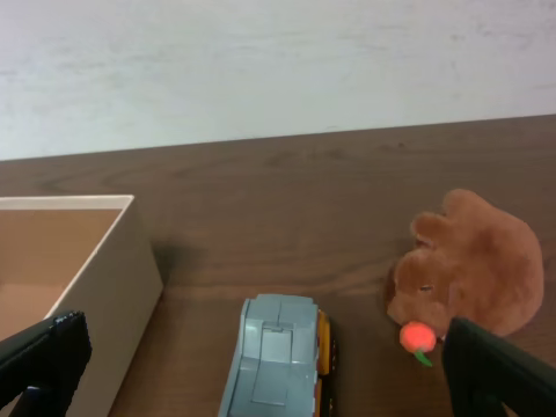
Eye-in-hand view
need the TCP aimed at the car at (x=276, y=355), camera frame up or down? For pointing at the car at (x=276, y=355), the required shift in the wrist image is down.
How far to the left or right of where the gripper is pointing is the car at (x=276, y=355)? Relative to the jaws, the side-to-side position of the car at (x=276, y=355) is 0.8 cm right.
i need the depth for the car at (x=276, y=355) The car at (x=276, y=355) lies at roughly 20.5 cm from the camera.
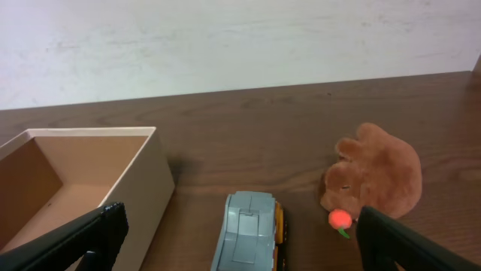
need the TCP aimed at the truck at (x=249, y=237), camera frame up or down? For pointing at the truck at (x=249, y=237), the required shift in the wrist image is down.
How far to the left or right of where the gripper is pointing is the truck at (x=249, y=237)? Relative to the jaws, the side-to-side position of the truck at (x=249, y=237) is 0.9 cm right.
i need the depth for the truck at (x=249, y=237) The truck at (x=249, y=237) lies at roughly 20.2 cm from the camera.
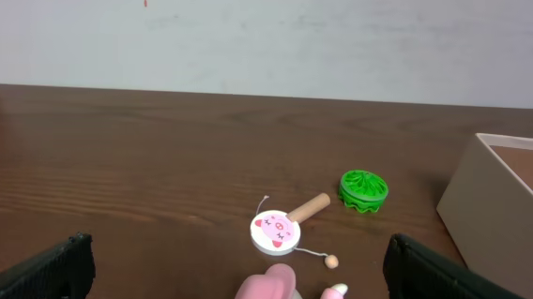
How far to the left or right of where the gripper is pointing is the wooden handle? Relative to the jaws, the side-to-side position of the wooden handle is 8.1 cm right.
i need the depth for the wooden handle The wooden handle lies at roughly 32.9 cm from the camera.
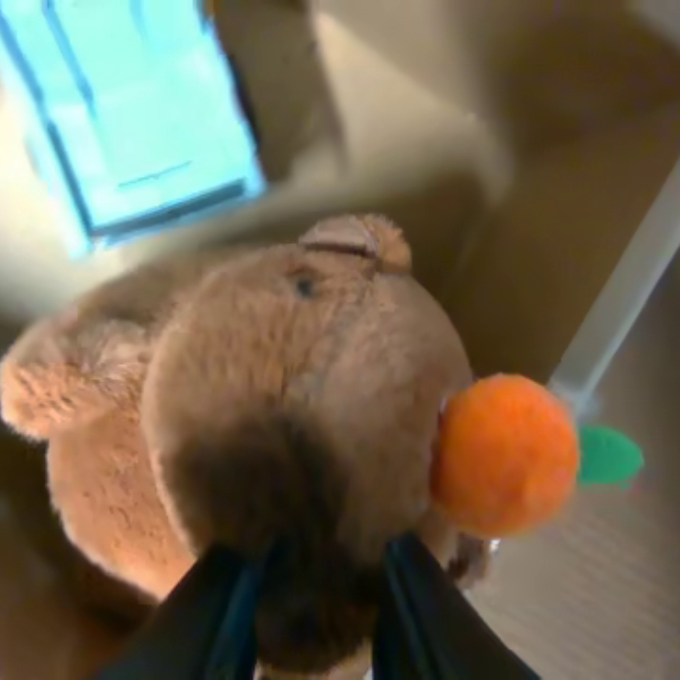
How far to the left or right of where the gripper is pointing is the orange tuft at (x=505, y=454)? Relative to the jaws, the side-to-side position of the orange tuft at (x=505, y=454) is 2.8 cm right.
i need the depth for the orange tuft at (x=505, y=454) The orange tuft at (x=505, y=454) lies at roughly 8.8 cm from the camera.
